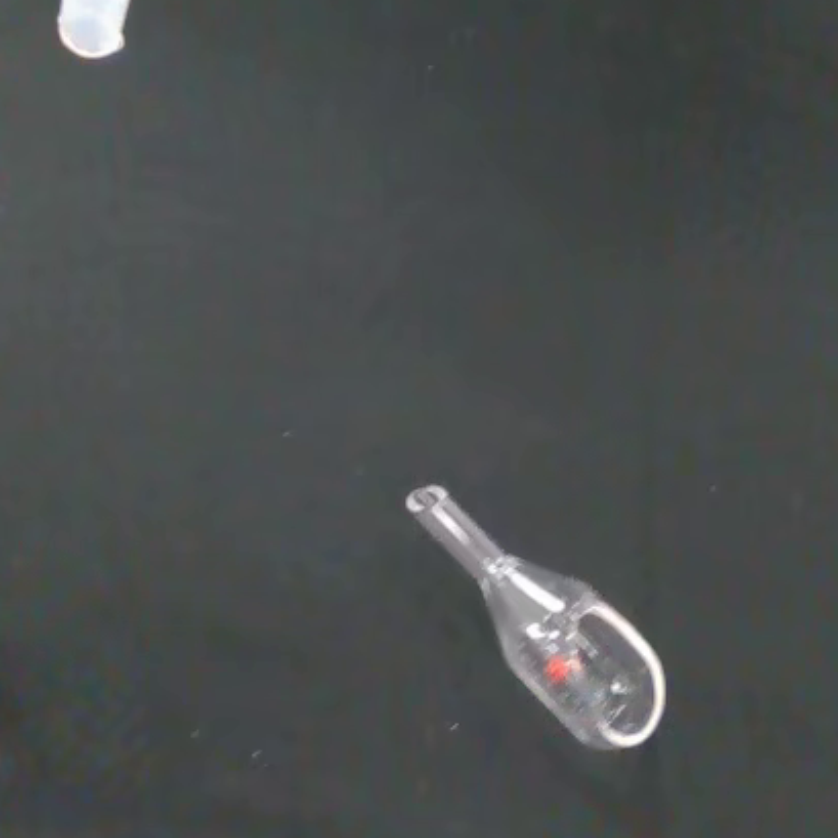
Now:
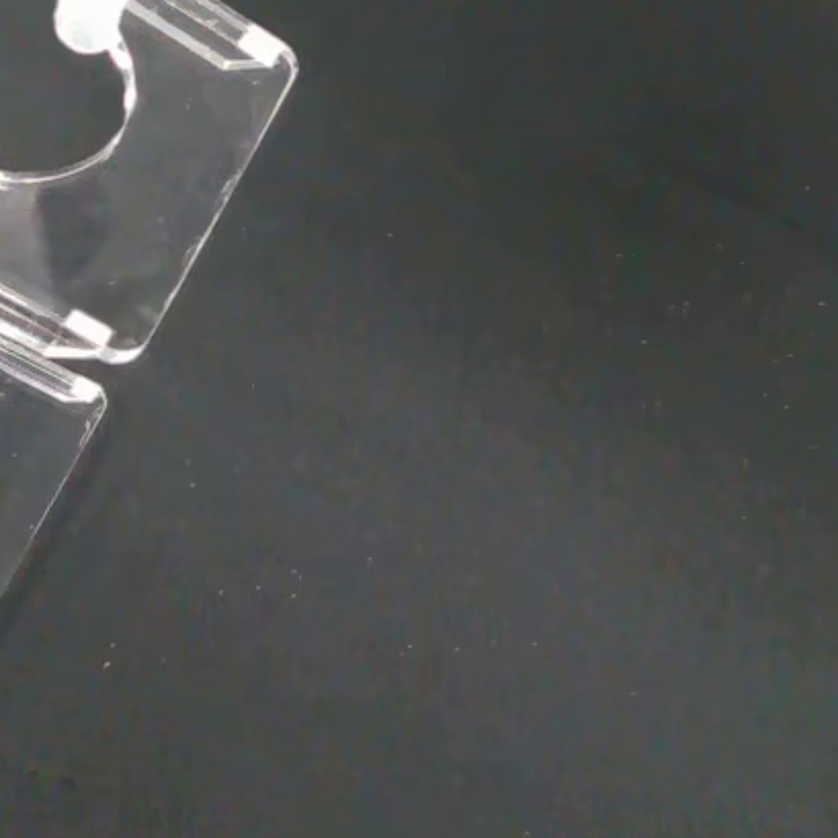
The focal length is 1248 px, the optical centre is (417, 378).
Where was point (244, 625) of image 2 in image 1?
[65, 316]
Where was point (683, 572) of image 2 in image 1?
[485, 247]
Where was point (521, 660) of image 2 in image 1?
[337, 328]
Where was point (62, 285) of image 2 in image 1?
out of view
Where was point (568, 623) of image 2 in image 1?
[379, 296]
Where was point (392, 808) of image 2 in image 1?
[227, 451]
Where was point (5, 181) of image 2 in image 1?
out of view
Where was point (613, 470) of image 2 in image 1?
[409, 168]
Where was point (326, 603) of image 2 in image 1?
[143, 294]
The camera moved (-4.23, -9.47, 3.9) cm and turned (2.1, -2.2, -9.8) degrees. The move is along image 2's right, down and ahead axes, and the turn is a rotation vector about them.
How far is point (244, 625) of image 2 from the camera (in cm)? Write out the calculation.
Same point in image 1: (65, 316)
Lens distortion: small
Without the rotation = (65, 316) rotated by (-2.1, 2.2, 9.8) degrees = (128, 308)
Disparity in y = 308 - 625 = -317 px
Pixels from centre = 308 - 378 = -70 px
Depth = (focal length * move down - pixels from centre * move ahead) / disparity = (1248 * (-9.47) - (-70) * 3.9) / (-317) = (-11818.56 - (-273)) / (-317) = -11545.56 / (-317) = 36.4 cm
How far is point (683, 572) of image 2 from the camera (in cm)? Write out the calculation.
Same point in image 1: (485, 247)
Lens distortion: small
Without the rotation = (485, 247) rotated by (-2.1, 2.2, 9.8) degrees = (550, 310)
Disparity in y = 310 - 572 = -262 px
Pixels from centre = 310 - 378 = -68 px
Depth = (focal length * move down - pixels from centre * move ahead) / disparity = (1248 * (-9.47) - (-68) * 3.9) / (-262) = (-11818.56 - (-265.2)) / (-262) = -11553.36 / (-262) = 44.1 cm
